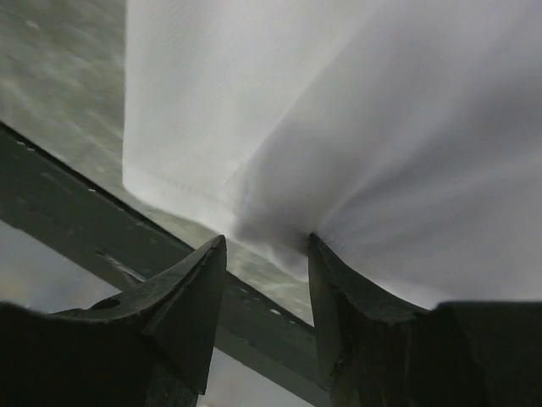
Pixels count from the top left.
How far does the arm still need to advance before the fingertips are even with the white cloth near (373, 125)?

7 mm.

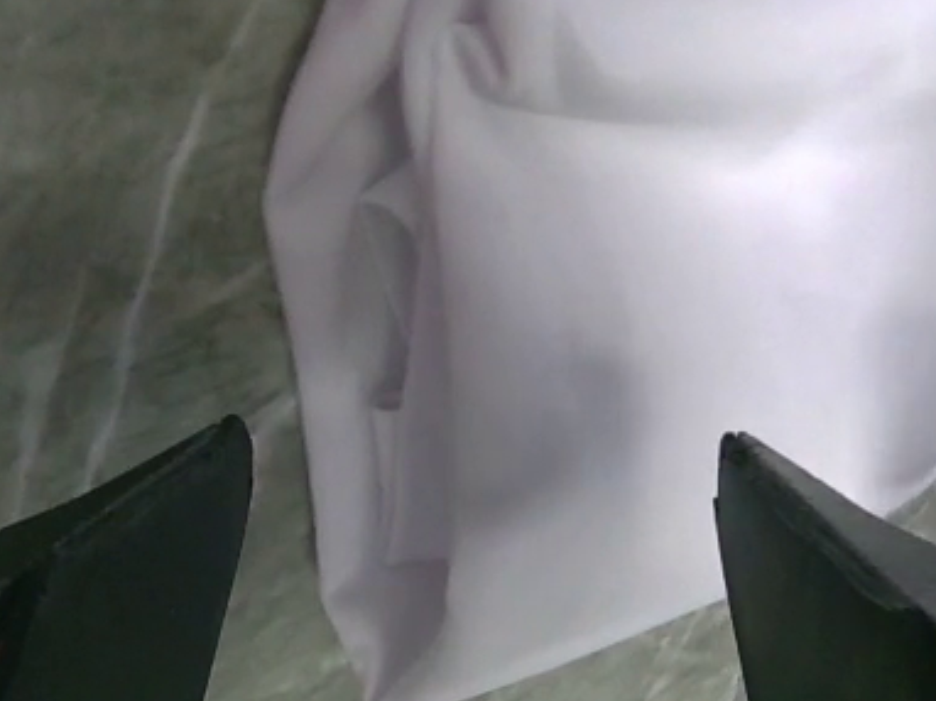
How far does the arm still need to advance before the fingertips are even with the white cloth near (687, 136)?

65 mm.

